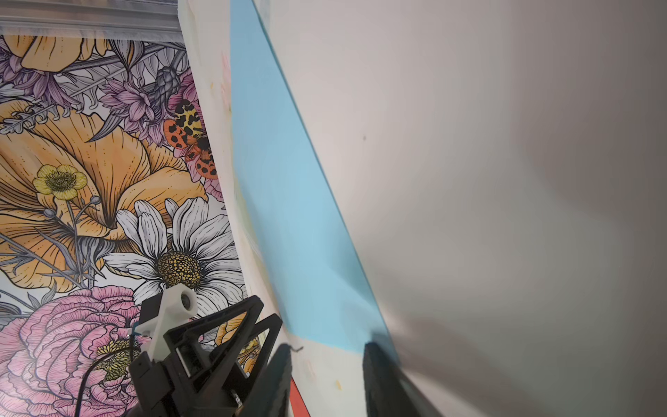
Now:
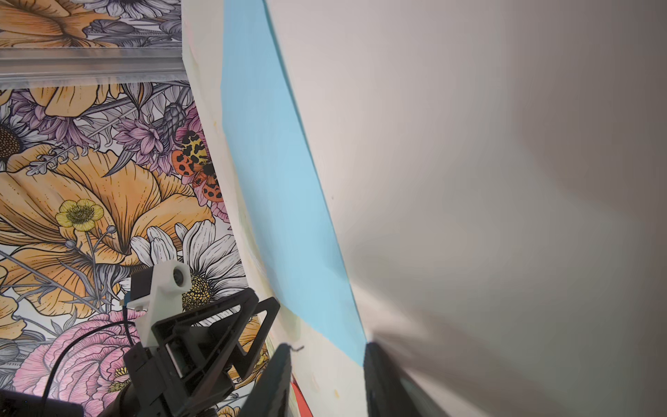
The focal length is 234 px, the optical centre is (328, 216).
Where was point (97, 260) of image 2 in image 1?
[79, 232]
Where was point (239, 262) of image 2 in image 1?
[231, 244]
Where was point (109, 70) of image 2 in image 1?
[95, 22]
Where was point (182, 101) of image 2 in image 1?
[176, 66]
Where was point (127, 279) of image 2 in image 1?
[112, 255]
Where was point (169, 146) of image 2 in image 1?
[161, 114]
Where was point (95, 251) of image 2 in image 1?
[77, 222]
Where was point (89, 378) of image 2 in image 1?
[69, 355]
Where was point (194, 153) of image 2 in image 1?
[188, 125]
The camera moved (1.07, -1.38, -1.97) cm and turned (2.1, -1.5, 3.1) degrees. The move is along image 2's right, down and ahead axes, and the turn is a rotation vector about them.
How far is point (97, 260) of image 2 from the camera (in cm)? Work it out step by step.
In image 1: (79, 232)
Lens distortion: small
With the camera's turn undone = (79, 232) rotated by (-2.1, 1.5, -3.1) degrees = (92, 253)
Parallax in y = 253 - 260 = -7 px, too small to triangulate
Estimated depth ≈ 48.0 cm
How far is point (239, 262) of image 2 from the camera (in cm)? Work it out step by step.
In image 1: (231, 244)
Lens distortion: small
With the camera's turn undone = (231, 244) rotated by (-2.1, 1.5, -3.1) degrees = (239, 257)
Parallax in y = 257 - 262 = -5 px, too small to triangulate
Estimated depth ≈ 61.5 cm
